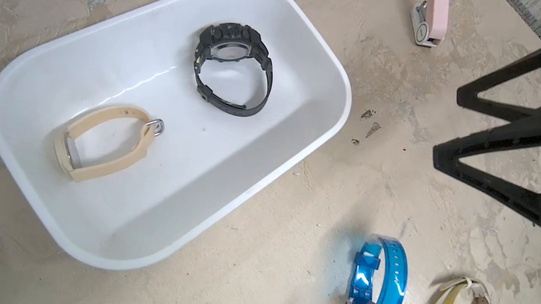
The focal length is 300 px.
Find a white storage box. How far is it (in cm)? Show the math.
Pixel: (123, 218)
Opposite edges: (28, 202), (301, 10)
Size in pixels = sqrt((301 - 28)**2 + (202 - 10)**2) = 334 px
Actual size ~ 24.9 cm
Distance = focal length * actual size / size in pixels = 300 * 24.9 / 334 = 22.4 cm
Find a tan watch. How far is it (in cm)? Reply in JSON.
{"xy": [81, 174], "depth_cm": 22.4}
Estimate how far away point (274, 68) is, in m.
0.324
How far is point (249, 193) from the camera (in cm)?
21.3
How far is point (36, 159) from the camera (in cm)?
20.1
